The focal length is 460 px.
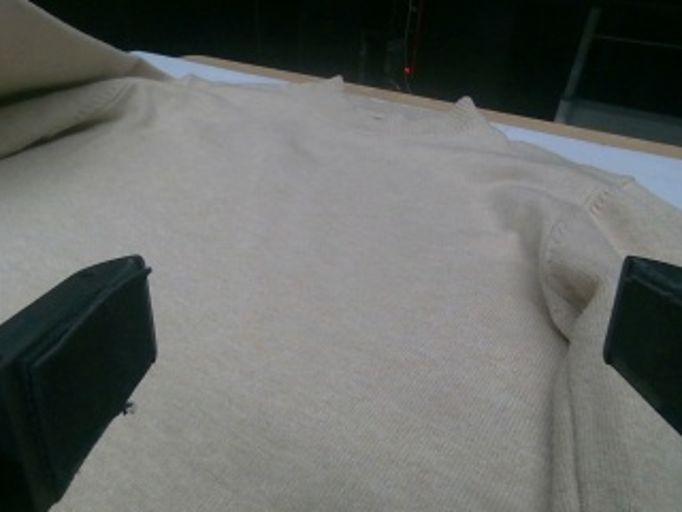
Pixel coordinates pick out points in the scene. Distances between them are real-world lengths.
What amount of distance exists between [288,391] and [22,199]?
0.729ft

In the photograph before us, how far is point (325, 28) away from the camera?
4.814 feet

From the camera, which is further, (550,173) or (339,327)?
(550,173)

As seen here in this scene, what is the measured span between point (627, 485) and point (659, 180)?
293mm

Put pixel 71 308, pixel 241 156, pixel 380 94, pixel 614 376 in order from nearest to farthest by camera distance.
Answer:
pixel 71 308 < pixel 614 376 < pixel 241 156 < pixel 380 94

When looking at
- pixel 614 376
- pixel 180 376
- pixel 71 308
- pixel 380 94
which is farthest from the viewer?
pixel 380 94

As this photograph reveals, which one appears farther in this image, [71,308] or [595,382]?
[595,382]

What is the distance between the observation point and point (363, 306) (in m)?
0.214

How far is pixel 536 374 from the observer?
0.182m

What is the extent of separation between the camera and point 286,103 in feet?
1.440

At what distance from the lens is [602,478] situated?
129 millimetres

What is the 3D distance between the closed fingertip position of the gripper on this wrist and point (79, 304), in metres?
0.064

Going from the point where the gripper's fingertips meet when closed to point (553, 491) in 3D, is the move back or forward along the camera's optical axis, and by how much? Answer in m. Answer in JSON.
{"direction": "forward", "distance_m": 0.026}

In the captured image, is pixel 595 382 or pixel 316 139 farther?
pixel 316 139

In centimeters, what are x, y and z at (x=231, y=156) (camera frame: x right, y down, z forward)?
(-8.1, -7.3, 34.2)

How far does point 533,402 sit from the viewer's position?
0.171 meters

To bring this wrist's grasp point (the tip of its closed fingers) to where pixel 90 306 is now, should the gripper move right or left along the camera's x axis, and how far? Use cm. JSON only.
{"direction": "left", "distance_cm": 4.7}

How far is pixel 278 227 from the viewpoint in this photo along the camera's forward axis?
10.53 inches

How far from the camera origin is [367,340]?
0.196 meters

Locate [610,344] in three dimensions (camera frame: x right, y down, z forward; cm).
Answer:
(5.1, 1.7, 8.8)

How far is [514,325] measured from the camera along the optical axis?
20.5cm

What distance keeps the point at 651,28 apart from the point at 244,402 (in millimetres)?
1651

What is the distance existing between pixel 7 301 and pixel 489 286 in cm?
22.4

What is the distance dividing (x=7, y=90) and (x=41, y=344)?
13.86 inches

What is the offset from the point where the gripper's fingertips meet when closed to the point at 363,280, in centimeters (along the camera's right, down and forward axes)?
(0.2, 0.6, 11.7)

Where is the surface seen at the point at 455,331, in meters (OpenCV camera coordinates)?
(0.050, 0.033, 0.202)

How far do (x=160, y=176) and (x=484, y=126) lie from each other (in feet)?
0.835
